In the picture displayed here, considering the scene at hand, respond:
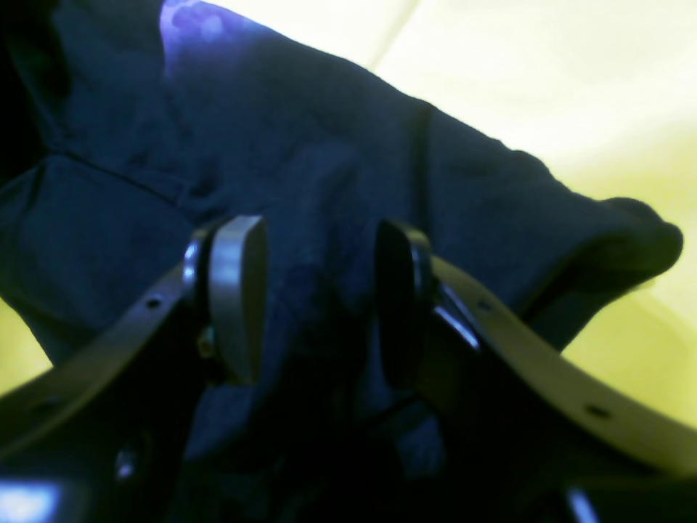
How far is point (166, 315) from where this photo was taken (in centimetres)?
7.6

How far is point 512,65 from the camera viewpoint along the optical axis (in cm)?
17.7

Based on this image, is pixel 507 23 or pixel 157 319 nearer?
pixel 157 319

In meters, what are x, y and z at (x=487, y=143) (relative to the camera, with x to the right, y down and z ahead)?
(0.053, -0.046, 0.159)

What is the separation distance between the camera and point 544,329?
0.139 m

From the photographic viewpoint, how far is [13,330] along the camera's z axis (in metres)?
0.215

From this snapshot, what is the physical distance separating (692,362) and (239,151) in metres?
0.191

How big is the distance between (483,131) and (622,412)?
0.455ft

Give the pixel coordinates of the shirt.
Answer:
(321, 166)

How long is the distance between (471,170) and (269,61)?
0.102m

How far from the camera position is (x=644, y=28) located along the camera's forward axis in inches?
6.65

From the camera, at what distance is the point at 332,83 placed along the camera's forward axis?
0.170m

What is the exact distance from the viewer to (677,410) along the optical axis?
0.472ft

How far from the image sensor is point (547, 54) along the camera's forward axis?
0.574 ft

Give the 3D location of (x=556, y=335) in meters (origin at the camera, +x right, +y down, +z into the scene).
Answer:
(0.069, 0.025, 0.139)

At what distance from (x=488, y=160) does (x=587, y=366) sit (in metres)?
0.081
